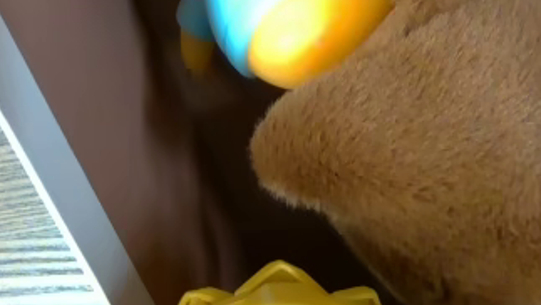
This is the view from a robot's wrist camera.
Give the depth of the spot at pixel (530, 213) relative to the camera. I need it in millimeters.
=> Depth: 97mm.
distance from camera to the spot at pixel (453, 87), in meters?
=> Estimated at 0.095m.
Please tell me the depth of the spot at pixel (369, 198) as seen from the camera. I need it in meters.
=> About 0.099m from the camera.
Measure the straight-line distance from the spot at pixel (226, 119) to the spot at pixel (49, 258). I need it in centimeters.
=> Roughly 8.8cm in a straight line.
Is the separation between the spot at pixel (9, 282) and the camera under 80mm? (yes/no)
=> No
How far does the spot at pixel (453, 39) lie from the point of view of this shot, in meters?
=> Somewhere near 0.095m.
